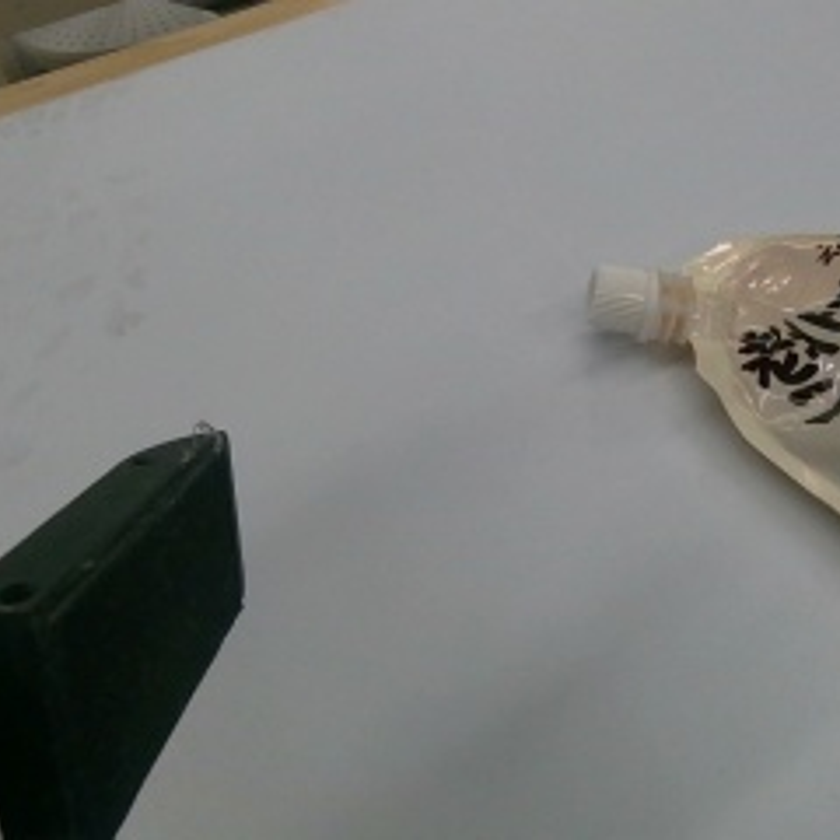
Prompt: gripper aperture needed for the white cap at x=621, y=288 in cm?
Response: 1.8 cm

Prompt: Tell me how far into the scene the white cap at x=621, y=288 sits, measured from the camera.
(A) 13.1 cm
(B) 20.1 cm
Response: (B) 20.1 cm

